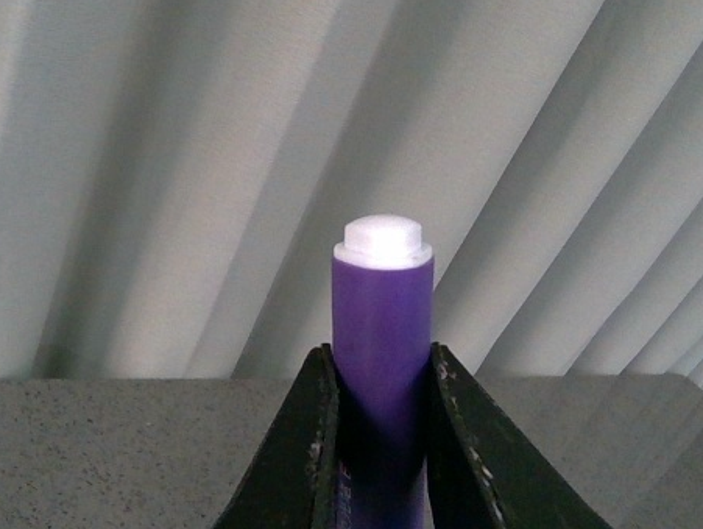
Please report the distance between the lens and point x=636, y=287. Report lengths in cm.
79.3 centimetres.
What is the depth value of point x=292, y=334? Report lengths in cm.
56.1 centimetres.
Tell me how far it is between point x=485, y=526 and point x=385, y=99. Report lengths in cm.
42.7 centimetres.
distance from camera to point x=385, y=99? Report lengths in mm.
468 millimetres.
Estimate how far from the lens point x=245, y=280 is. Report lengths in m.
0.463 metres.
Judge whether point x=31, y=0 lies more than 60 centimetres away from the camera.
Nope.
